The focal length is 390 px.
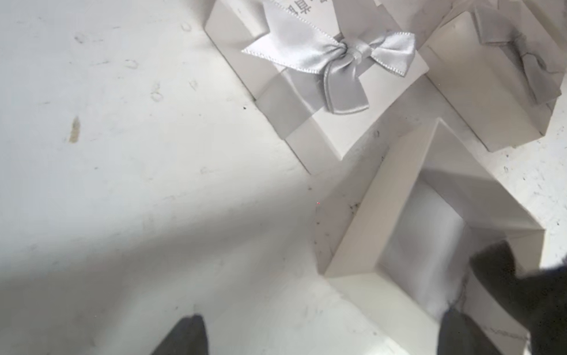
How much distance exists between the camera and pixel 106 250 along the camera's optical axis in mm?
132

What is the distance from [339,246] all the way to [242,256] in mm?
41

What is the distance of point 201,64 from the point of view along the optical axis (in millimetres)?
159

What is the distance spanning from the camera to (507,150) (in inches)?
8.93

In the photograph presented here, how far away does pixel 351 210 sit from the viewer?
6.77 inches

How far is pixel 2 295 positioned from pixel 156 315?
0.04 metres

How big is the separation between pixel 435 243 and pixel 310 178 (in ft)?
0.23

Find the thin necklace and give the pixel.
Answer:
(464,293)

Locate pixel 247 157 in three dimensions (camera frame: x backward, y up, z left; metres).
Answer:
(-0.158, 0.009, 0.014)

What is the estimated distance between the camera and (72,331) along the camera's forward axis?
0.410 ft

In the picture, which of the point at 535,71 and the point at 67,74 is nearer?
the point at 67,74

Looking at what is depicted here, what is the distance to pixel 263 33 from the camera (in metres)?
0.14

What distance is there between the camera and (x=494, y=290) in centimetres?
10.6

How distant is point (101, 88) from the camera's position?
14.1cm

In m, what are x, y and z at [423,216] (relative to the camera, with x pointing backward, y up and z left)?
(-0.187, -0.017, -0.069)

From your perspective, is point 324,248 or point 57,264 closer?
point 57,264

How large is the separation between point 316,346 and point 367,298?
0.02m

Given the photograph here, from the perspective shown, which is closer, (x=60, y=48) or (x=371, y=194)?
(x=60, y=48)
